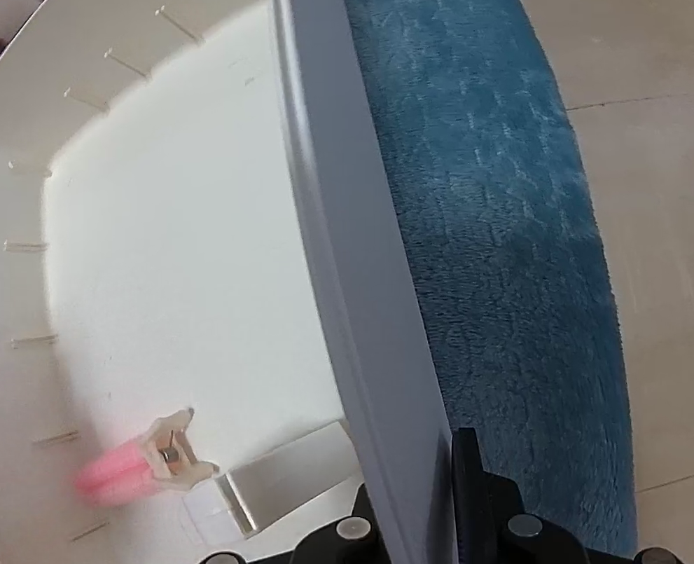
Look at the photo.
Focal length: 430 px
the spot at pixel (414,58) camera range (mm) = 136
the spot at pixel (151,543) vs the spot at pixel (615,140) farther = spot at pixel (615,140)
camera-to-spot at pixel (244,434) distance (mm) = 167
